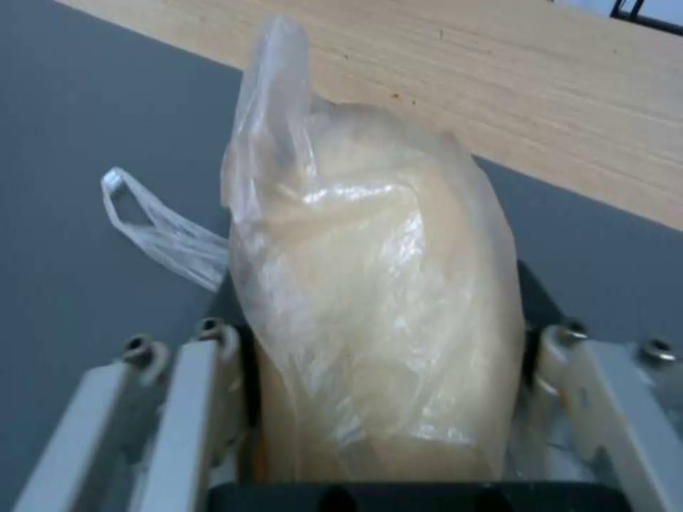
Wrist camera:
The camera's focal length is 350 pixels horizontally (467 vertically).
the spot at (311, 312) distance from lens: 87 mm
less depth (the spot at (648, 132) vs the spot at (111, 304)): The spot at (111, 304)
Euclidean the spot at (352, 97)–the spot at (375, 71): 32 mm
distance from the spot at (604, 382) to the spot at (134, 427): 95 mm
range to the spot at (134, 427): 71 mm
